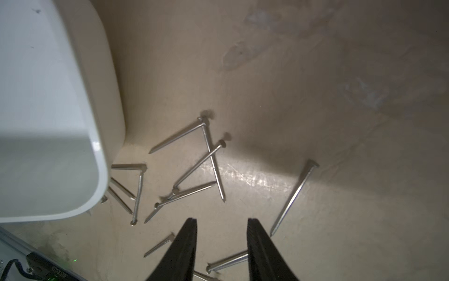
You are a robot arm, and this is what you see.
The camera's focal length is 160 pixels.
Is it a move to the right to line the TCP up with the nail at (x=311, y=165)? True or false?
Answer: true
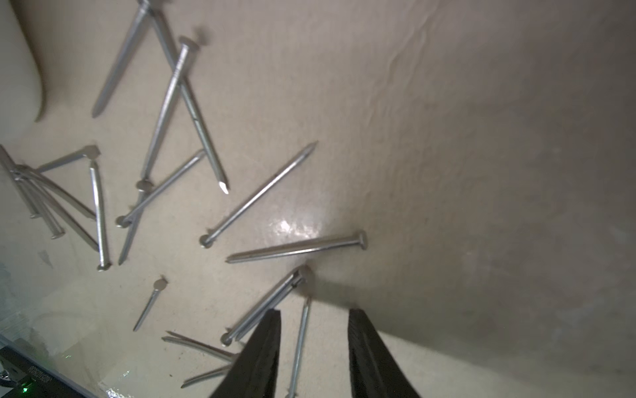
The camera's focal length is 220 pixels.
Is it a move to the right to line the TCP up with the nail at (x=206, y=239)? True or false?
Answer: false
